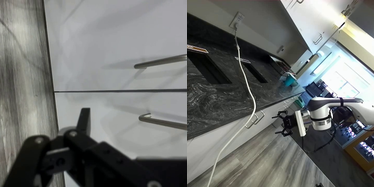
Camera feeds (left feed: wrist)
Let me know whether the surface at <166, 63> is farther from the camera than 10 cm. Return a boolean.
true
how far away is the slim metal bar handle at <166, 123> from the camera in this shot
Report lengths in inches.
Around 11.2 in.
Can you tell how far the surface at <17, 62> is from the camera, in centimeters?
About 75.5 cm.
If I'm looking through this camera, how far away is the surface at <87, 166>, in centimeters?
9.6 cm or so.
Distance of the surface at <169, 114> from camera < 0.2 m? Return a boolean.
false
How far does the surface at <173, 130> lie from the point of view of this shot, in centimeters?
Approximately 29.0 cm.
